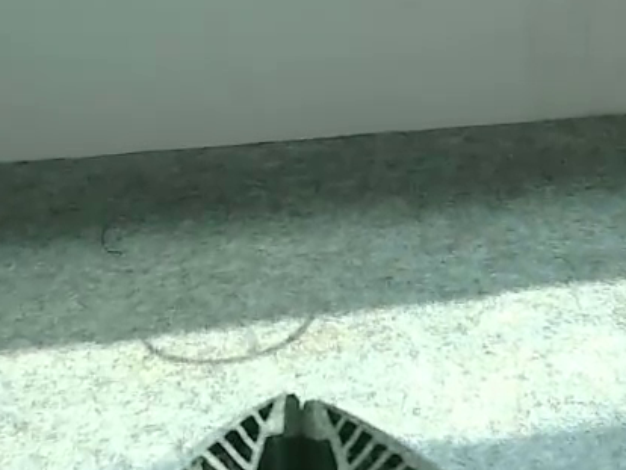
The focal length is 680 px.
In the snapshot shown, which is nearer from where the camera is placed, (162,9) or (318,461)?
(318,461)

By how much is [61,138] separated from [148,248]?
0.424 ft

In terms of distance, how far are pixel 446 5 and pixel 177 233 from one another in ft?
0.708

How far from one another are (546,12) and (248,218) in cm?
23.1

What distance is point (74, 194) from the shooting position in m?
0.424

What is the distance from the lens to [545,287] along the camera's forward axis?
329mm

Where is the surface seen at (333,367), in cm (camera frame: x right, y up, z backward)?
(0.9, -5.8, -29.3)

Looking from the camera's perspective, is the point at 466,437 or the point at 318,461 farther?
the point at 466,437

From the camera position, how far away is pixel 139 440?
0.879 ft

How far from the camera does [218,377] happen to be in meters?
0.293

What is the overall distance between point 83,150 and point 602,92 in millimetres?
353

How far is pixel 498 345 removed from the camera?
299 millimetres

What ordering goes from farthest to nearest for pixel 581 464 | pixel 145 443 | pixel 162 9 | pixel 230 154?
pixel 230 154, pixel 162 9, pixel 145 443, pixel 581 464

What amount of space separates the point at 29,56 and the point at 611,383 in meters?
0.368

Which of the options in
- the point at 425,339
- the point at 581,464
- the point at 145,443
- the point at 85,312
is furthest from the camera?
the point at 85,312

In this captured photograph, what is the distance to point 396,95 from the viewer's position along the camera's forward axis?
459 mm

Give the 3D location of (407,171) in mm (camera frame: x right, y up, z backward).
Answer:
(59, 40, -428)

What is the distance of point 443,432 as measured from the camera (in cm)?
26.1

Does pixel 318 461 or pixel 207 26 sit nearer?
pixel 318 461

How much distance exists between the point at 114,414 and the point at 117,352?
37 mm

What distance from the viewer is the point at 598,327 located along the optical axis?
30.4cm

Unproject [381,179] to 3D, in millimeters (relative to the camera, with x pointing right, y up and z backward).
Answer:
(43, 35, -422)

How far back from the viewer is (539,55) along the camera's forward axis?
17.74 inches
